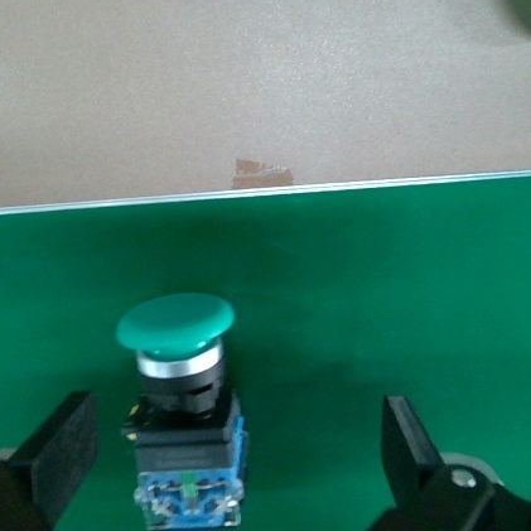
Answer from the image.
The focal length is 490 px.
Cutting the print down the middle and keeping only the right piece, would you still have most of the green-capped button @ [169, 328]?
No
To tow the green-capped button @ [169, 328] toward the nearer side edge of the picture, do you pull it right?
No
